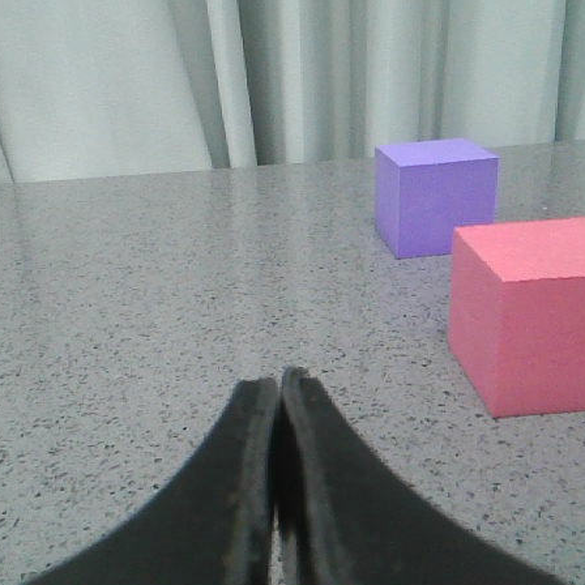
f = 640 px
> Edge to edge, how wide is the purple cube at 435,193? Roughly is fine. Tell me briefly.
Around 8 centimetres, I'd say.
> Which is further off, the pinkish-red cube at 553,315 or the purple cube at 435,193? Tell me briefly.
The purple cube, I'd say.
